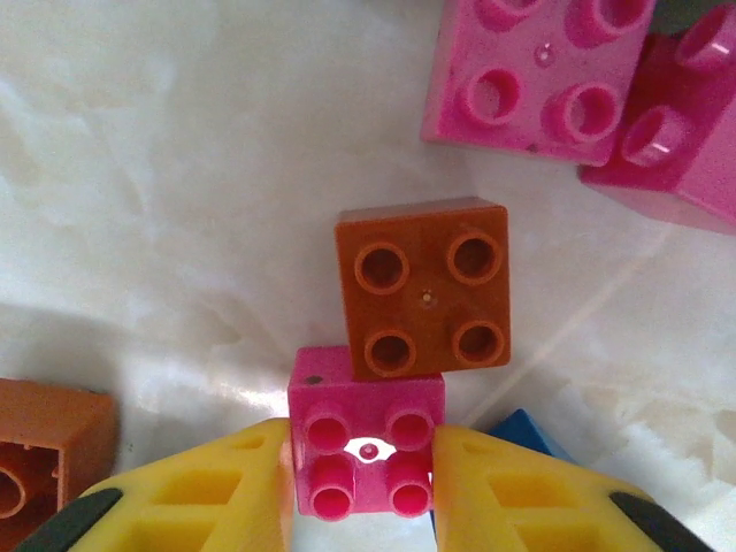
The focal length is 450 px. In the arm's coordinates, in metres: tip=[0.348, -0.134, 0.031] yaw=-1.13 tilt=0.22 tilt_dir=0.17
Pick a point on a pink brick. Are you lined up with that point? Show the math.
Pink brick: pixel (334, 411)
Spot straight below the gripper: (364, 444)
Offset right in the picture ~ -0.006 m
Offset up in the picture ~ 0.009 m
Picture right, in the arm's axes = (cos(yaw), sin(yaw)) = (cos(-1.13), sin(-1.13)) = (0.427, -0.904)
Picture up, in the arm's axes = (-sin(yaw), cos(yaw)) = (0.904, 0.427)
Move = offset right * picture right + offset up * picture up = -0.006 * (0.427, -0.904) + 0.009 * (0.904, 0.427) = (0.006, 0.009) m
Target = tip + move = (0.348, -0.134) + (0.006, 0.009) = (0.354, -0.125) m
Distance to move = sqrt(0.006**2 + 0.009**2) = 0.011 m
Lined up (within 0.02 m)? 0.011 < 0.02, so yes
